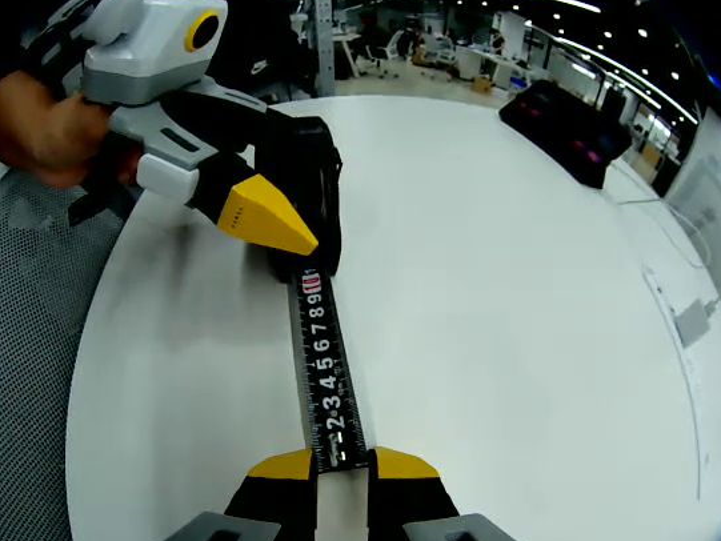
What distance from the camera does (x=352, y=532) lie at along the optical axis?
3.37 inches

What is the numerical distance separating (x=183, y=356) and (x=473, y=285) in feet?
0.645

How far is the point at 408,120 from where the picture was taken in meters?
0.380

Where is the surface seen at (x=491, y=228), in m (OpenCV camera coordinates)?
(0.111, -0.038, 0.222)

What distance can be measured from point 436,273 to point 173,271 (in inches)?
7.88

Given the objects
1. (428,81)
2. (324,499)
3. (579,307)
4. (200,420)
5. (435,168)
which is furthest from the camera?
(428,81)

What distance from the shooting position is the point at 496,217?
9.14 inches

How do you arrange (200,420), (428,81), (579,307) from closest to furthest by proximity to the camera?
(200,420) < (579,307) < (428,81)

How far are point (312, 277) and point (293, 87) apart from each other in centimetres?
104.5

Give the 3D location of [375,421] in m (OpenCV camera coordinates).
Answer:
(0.008, 0.075, 0.127)

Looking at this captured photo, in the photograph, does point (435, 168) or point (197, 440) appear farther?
point (435, 168)

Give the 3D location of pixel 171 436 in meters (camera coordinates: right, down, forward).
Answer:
(-0.107, 0.090, 0.112)

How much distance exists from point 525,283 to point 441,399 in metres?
0.113

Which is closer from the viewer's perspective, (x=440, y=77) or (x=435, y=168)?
(x=435, y=168)

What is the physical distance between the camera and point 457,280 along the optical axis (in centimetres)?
18.5

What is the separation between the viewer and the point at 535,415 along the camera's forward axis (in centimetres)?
12.5

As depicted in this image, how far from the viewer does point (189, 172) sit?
4.27 inches

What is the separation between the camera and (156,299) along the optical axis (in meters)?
0.173

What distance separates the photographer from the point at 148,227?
0.759 feet

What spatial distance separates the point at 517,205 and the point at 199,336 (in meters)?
0.296

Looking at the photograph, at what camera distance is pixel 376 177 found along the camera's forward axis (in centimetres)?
26.6

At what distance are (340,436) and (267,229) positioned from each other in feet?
0.335

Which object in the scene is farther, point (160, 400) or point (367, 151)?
point (367, 151)
